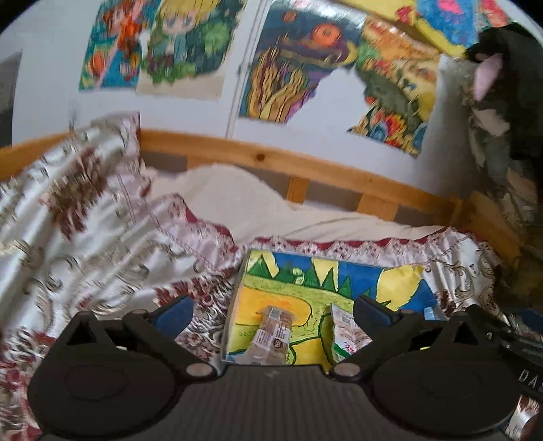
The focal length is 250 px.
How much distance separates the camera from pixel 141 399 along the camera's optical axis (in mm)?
43

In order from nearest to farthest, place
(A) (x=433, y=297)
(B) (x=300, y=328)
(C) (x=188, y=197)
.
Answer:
(B) (x=300, y=328) < (A) (x=433, y=297) < (C) (x=188, y=197)

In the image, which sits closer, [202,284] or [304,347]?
[304,347]

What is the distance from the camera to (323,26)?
0.482 m

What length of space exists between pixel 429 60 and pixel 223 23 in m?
0.593

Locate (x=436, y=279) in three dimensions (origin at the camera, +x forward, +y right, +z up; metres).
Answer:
(0.464, 0.357, -0.095)

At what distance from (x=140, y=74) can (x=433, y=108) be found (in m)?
0.845

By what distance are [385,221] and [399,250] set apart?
115mm

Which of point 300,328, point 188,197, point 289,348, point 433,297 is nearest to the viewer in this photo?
point 289,348

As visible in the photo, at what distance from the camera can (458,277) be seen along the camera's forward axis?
1.444 feet

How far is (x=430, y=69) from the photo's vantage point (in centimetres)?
50.8

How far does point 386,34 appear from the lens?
47.8 cm

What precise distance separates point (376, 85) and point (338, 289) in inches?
21.20

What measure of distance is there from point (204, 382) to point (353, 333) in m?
0.313

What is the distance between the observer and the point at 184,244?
1.382ft

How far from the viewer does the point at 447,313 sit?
15.06 inches

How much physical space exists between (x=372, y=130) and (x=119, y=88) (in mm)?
733

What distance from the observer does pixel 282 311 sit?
335 millimetres

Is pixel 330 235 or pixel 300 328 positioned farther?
pixel 330 235

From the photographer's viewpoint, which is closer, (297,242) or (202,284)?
(202,284)

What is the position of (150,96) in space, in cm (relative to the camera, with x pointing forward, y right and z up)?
(55.6, -34.1, 38.5)

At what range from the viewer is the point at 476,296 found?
388 millimetres

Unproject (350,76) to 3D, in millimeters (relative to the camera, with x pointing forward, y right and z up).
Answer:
(544, 202, 420)
